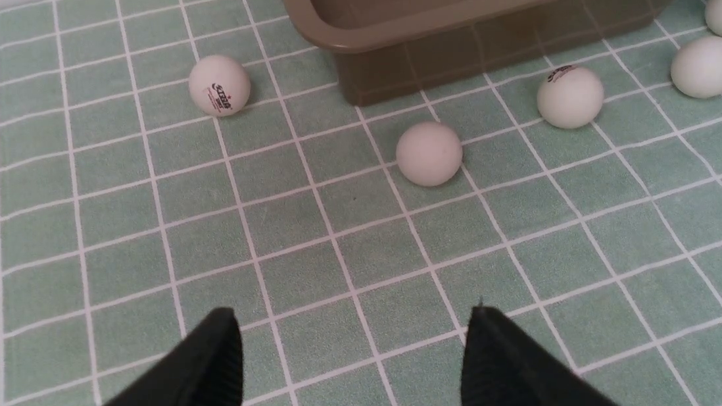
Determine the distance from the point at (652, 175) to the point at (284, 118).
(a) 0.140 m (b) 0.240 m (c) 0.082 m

(b)

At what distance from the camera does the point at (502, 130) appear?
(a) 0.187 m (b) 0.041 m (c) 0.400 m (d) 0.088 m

(c)

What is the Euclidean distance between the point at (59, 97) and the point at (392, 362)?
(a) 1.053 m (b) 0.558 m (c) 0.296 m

(c)

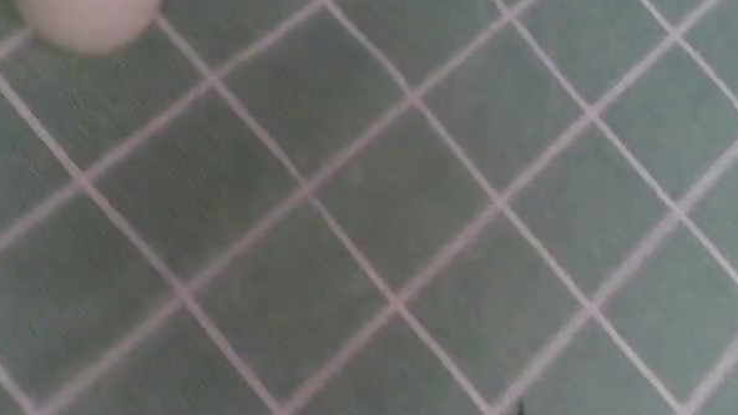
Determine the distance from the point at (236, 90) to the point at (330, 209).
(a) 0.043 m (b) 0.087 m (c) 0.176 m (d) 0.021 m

(a)

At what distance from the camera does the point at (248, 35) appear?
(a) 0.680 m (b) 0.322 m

(b)

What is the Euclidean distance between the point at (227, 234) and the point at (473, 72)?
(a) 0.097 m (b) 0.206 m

(a)

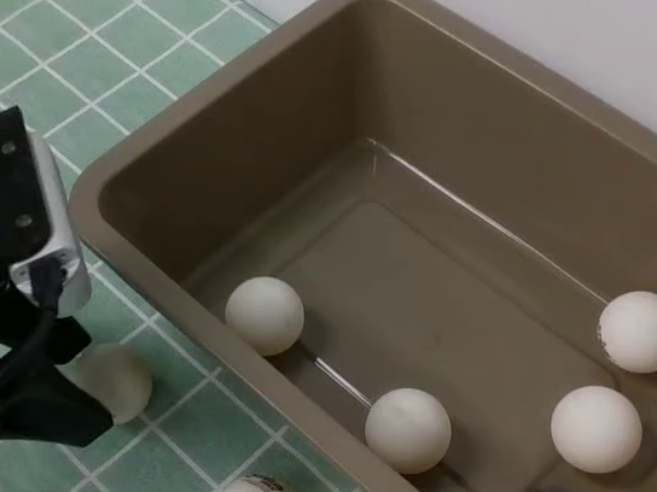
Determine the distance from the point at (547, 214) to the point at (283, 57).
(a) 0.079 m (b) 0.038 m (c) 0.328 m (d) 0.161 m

(d)

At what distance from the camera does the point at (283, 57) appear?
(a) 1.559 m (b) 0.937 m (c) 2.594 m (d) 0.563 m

(d)

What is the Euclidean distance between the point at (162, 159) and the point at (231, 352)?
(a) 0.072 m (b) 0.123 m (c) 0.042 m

(b)

